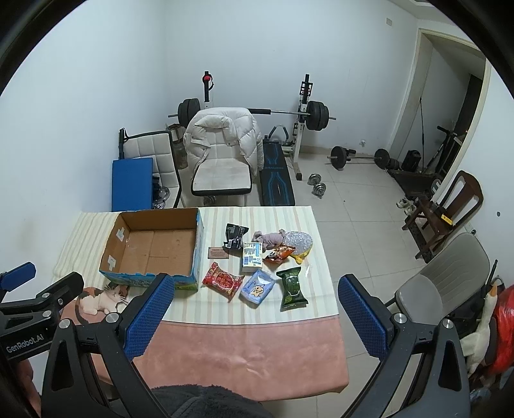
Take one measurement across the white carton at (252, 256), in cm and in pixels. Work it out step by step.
Actual size: about 9.8 cm
Edges: (252, 241), (252, 272)
Size in pixels = 272 - 241 = 31 px
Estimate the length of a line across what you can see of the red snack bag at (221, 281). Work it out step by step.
Actual size: about 6.5 cm
Edges: (216, 291), (227, 272)
Size in pixels = sqrt((227 - 216)^2 + (291 - 272)^2) = 22 px
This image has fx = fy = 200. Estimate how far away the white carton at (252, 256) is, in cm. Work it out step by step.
Depth = focal length * actual size / size in pixels = 200 * 9.8 / 31 = 63.2 cm
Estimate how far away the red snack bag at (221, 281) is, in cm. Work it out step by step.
Depth = focal length * actual size / size in pixels = 200 * 6.5 / 22 = 59.1 cm
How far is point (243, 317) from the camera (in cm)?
52.3
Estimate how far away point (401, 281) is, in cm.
129.8
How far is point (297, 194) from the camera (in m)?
1.923
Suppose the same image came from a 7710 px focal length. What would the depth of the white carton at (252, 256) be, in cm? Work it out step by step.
Depth = focal length * actual size / size in pixels = 7710 * 9.8 / 31 = 2437.4 cm
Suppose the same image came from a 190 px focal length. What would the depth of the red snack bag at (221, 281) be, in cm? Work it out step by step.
Depth = focal length * actual size / size in pixels = 190 * 6.5 / 22 = 56.1 cm
